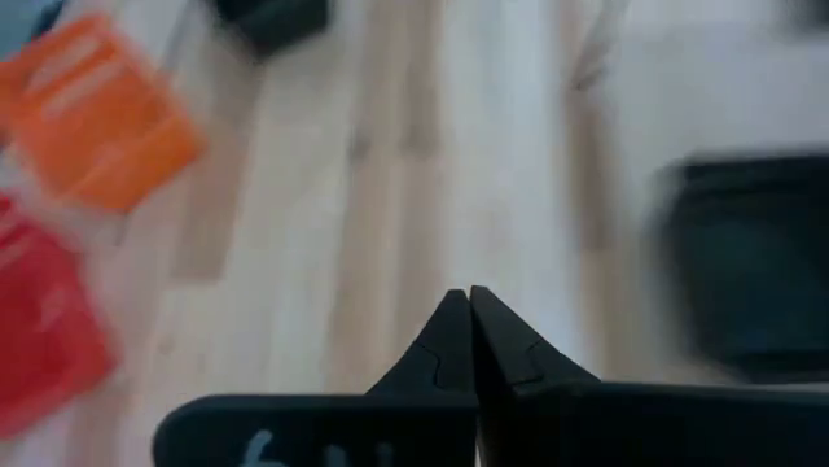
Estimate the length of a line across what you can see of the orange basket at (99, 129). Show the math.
Physical span ≈ 15.3 cm
Opposite edges: (31, 44), (147, 192)
Span in the image = √((147 − 31)² + (192 − 44)²) = 188 px
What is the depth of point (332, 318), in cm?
31.1
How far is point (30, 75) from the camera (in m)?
0.37
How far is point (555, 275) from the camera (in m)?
0.31
